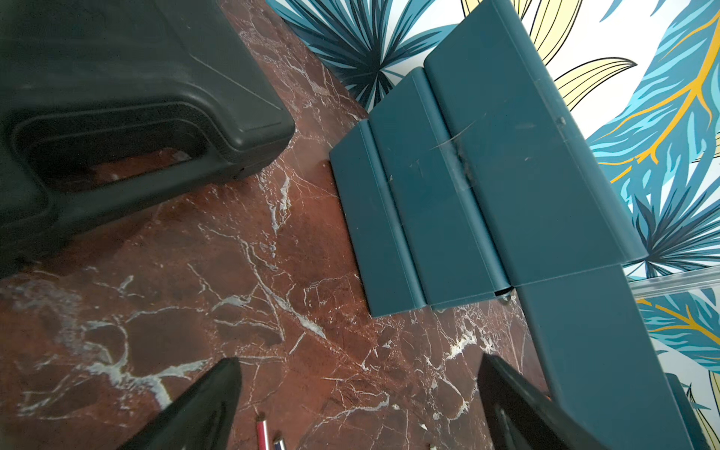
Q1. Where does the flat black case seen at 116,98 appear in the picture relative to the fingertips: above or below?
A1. In the picture, the flat black case seen at 116,98 is above the fingertips.

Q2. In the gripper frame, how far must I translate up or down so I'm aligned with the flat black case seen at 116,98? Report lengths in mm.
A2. Move 84 mm up.

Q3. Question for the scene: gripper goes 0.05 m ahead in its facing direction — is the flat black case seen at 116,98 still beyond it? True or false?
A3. true

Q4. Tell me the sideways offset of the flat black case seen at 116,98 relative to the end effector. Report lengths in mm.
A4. It's 132 mm left.

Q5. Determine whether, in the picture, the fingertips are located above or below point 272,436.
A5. In the picture, the fingertips are above point 272,436.

